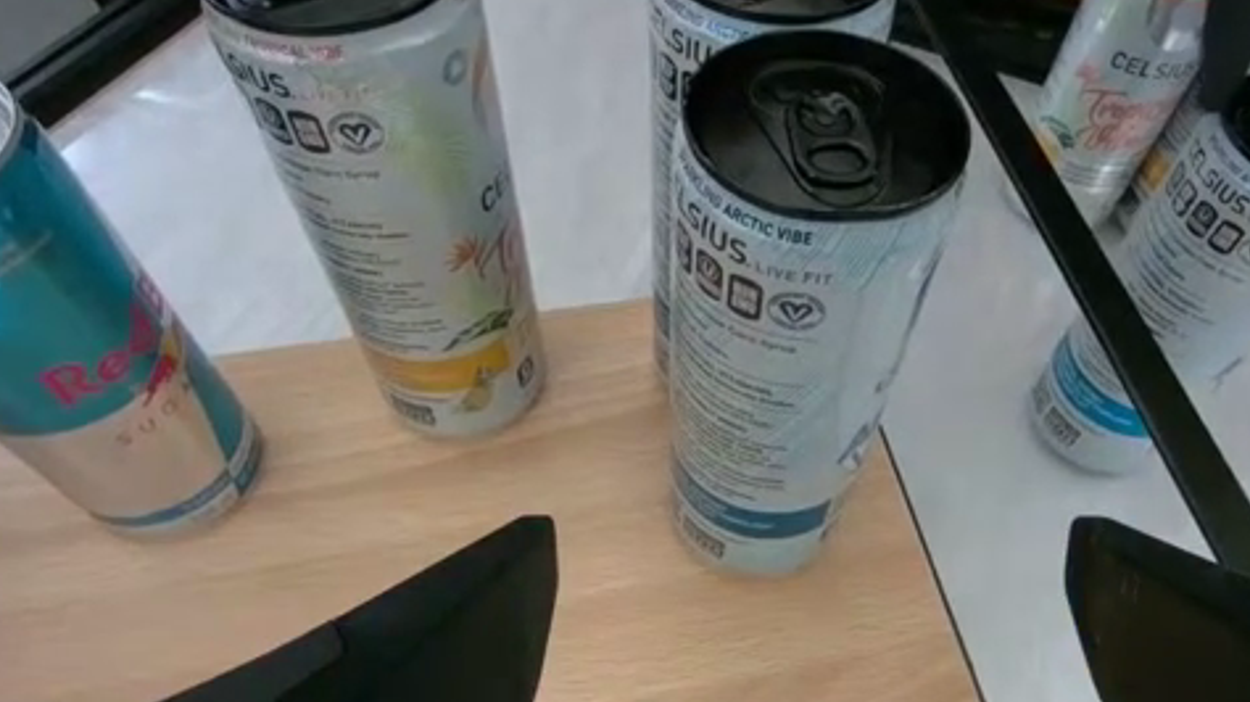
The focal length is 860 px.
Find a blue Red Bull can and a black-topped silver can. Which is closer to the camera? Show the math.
Blue Red Bull can: at (25, 318), depth ≈ 18.5 cm
Black-topped silver can: at (829, 133), depth ≈ 15.8 cm
Comparison: 15.8 < 18.5
Closer: black-topped silver can
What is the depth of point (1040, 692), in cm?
31.0
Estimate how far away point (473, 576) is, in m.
0.085
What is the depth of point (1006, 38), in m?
0.513
